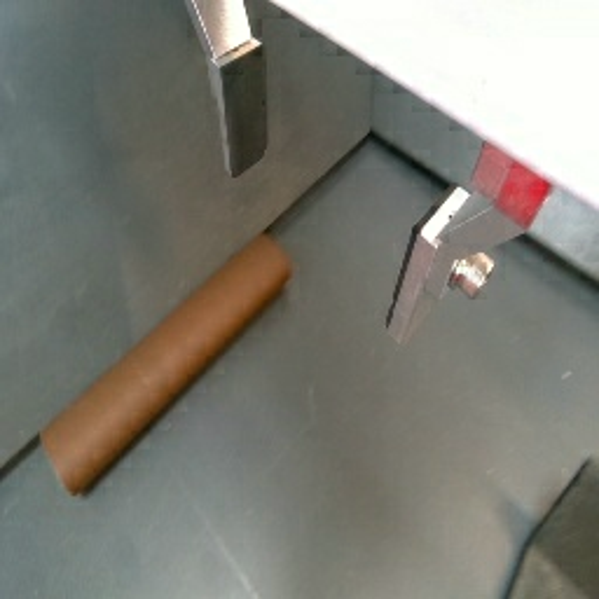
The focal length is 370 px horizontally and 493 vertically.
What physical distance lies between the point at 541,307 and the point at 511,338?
33 millimetres

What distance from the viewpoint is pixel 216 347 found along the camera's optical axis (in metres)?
0.22

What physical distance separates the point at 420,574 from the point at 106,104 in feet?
0.82

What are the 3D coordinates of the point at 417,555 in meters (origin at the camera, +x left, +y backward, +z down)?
(-0.061, -0.176, 0.092)

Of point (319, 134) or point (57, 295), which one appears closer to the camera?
point (57, 295)

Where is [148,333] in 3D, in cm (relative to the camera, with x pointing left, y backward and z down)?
(8.5, -21.5, 1.4)

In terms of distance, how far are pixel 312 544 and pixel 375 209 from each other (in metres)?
0.19

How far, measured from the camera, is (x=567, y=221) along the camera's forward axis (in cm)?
25.1

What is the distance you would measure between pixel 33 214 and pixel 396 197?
0.24 m

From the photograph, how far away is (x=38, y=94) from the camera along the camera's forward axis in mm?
192

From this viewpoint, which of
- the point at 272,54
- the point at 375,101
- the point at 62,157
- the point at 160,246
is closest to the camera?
the point at 62,157

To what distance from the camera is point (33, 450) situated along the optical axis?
0.654ft

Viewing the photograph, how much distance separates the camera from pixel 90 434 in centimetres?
18.4

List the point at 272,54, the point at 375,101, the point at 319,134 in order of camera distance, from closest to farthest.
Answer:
1. the point at 272,54
2. the point at 319,134
3. the point at 375,101

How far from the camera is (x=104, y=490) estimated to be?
0.624 feet

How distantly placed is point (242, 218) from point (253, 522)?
0.15m

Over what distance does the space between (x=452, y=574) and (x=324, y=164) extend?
22.4 centimetres

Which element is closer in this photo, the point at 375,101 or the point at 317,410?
the point at 317,410

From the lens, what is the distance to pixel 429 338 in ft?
0.76

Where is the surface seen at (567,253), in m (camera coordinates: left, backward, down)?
(-0.190, -0.251, -0.025)

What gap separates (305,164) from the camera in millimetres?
285

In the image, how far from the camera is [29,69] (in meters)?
0.19
